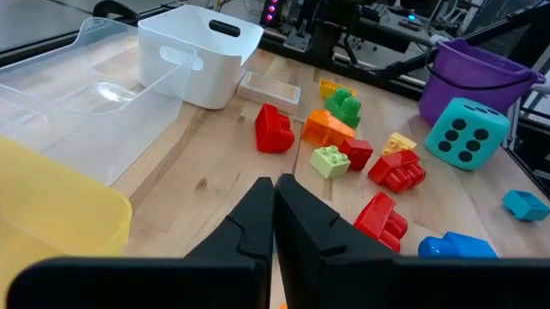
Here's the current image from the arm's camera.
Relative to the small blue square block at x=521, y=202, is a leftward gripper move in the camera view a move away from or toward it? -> away from
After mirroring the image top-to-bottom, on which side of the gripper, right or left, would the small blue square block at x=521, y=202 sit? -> right
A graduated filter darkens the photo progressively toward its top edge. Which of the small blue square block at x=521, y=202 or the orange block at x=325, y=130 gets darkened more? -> the orange block
